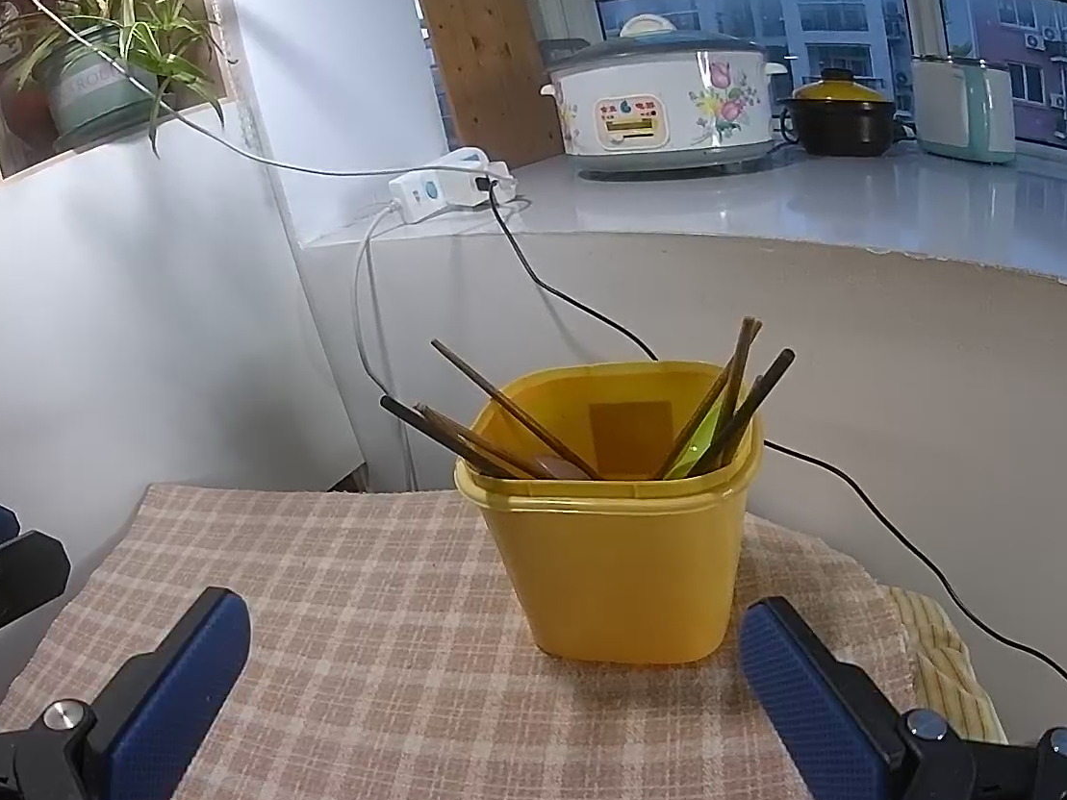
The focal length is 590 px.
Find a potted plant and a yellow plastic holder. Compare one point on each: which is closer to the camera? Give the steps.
Potted plant: at (130, 14), depth ≈ 34.9 cm
Yellow plastic holder: at (622, 569), depth ≈ 26.3 cm
Compare the depths: 26.3 < 34.9
Answer: yellow plastic holder
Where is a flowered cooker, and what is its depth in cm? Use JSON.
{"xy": [659, 87], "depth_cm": 51.9}
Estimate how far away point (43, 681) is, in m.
0.357
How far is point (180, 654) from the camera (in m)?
0.079
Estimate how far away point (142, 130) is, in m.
0.489
